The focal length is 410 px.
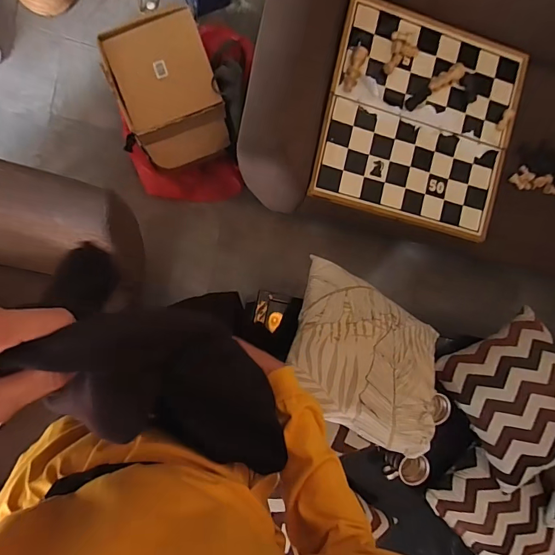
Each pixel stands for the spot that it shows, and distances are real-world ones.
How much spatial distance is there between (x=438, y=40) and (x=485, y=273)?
890 mm

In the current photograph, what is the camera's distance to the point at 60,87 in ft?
4.608

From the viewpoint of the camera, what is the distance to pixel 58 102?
55.24 inches

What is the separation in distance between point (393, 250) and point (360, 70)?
63.1cm

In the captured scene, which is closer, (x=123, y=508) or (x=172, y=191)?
(x=123, y=508)

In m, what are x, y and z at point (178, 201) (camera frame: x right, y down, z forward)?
(-0.321, -0.239, 1.392)

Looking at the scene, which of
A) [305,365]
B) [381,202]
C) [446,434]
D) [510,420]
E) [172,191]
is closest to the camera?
[305,365]

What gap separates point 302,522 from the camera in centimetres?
42.9

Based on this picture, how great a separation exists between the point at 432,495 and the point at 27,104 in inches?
63.73

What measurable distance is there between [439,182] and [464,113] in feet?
0.615

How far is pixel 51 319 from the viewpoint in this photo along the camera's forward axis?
253 millimetres

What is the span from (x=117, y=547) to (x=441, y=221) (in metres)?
1.048

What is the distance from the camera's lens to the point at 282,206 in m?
1.046

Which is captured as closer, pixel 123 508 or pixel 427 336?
pixel 123 508

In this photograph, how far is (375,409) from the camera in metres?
0.733

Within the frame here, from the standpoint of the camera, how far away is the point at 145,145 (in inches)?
49.24

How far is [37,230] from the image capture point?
829mm

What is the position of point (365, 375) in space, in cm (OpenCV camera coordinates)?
(16.8, 18.7, 74.9)

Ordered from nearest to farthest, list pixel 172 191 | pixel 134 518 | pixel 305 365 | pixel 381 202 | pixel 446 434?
1. pixel 134 518
2. pixel 305 365
3. pixel 446 434
4. pixel 381 202
5. pixel 172 191

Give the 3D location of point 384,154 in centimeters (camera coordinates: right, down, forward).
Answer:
(27.5, -30.3, 108.1)

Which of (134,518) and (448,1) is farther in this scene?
(448,1)

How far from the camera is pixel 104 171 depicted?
1.423 meters

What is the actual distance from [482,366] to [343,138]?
0.643m
